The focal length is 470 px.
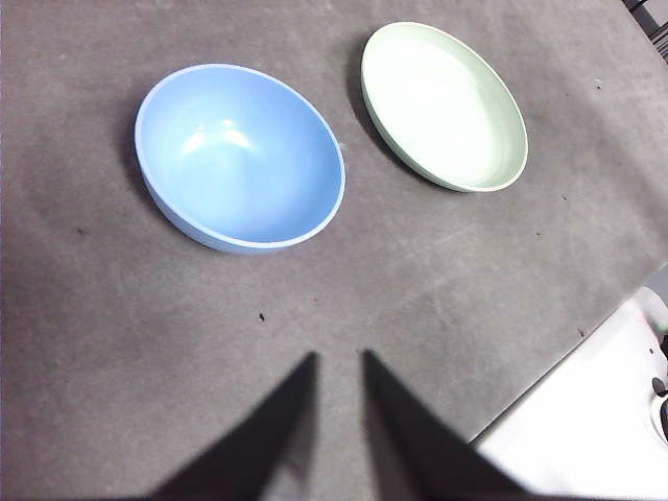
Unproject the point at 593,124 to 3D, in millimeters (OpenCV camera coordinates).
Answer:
(340, -171, 645)

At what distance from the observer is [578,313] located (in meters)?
0.475

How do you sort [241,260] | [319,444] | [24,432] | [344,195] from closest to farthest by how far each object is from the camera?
[24,432]
[319,444]
[241,260]
[344,195]

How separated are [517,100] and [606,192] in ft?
0.525

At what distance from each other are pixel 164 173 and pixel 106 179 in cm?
3.9

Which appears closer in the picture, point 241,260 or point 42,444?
point 42,444

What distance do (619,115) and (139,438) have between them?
0.736m

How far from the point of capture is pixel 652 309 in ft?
1.752

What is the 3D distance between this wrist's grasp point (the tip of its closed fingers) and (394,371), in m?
0.242

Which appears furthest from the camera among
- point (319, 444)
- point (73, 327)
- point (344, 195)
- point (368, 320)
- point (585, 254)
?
point (585, 254)

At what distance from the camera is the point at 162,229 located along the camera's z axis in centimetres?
31.9

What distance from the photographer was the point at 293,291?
0.344 m

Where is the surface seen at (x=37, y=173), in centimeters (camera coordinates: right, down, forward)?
(-19.0, -4.8, 29.6)

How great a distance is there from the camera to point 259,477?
70 mm

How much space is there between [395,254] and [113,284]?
8.47 inches

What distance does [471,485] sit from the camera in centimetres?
6.7

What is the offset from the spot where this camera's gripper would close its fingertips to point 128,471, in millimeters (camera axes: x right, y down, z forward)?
(-116, 89, 133)

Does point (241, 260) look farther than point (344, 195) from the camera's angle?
No

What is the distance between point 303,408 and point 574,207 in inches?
21.19

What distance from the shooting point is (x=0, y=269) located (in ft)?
0.875

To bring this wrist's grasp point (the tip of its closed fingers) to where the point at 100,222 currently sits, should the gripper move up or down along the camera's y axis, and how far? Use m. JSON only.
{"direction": "up", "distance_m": 0.048}

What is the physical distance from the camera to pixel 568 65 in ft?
2.240

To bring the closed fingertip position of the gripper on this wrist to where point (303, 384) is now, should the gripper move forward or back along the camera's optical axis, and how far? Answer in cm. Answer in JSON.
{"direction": "back", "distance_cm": 2.2}

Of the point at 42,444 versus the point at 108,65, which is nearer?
the point at 42,444

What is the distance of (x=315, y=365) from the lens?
32.8cm

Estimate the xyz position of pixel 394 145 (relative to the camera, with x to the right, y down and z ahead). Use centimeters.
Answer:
(4.7, -9.5, 42.4)

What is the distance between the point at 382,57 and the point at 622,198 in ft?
1.186
